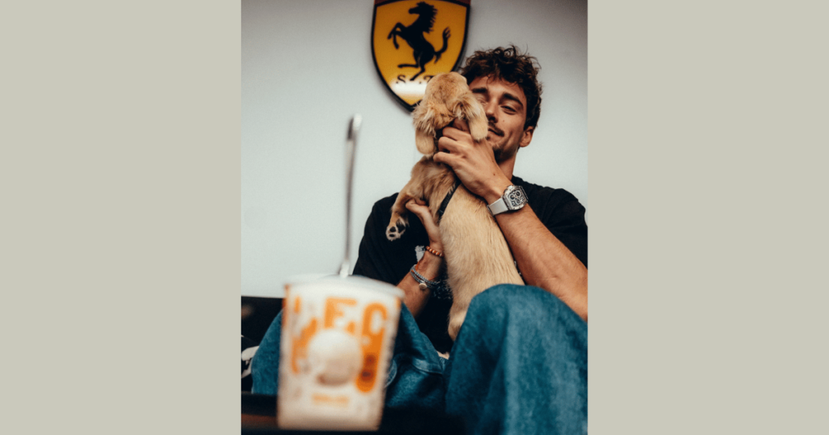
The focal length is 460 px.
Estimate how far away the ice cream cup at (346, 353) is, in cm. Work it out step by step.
Edges: (338, 275), (338, 430)
True size: about 15.8 cm
Size in the image = 430 - 275 = 155 px
Distance = focal length * true size / size in the image = 460 * 15.8 / 155 = 46.9 cm
